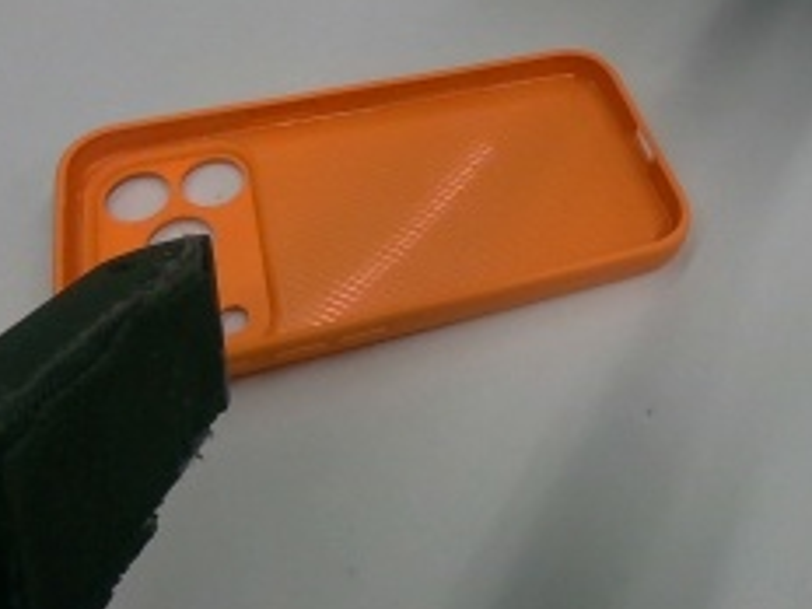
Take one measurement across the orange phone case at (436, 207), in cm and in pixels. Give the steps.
True span ~ 15.4 cm
Endpoints: (55, 272), (669, 168)
Span in pixels = sqrt((669 - 55)**2 + (272 - 168)**2) = 623 px
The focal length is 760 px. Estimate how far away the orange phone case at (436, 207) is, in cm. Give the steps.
Distance from the camera = focal length * true span / span in pixels = 760 * 15.4 / 623 = 18.8 cm
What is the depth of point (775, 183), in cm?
21.8
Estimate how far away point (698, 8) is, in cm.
26.0
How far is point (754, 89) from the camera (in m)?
0.239
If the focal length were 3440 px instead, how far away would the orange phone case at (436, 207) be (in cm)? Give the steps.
Distance from the camera = focal length * true span / span in pixels = 3440 * 15.4 / 623 = 85.0 cm
